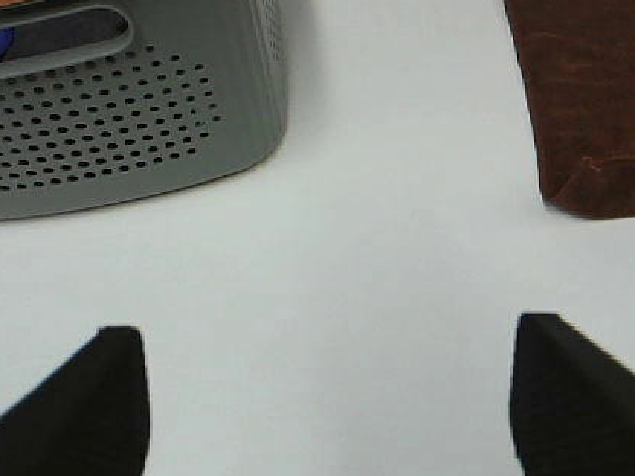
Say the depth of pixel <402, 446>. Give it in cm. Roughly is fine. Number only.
37
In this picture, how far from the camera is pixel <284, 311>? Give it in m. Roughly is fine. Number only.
0.42
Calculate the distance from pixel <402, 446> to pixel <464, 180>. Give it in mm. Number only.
167
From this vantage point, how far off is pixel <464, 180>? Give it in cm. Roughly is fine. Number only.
46
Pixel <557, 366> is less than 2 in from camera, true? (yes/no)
no
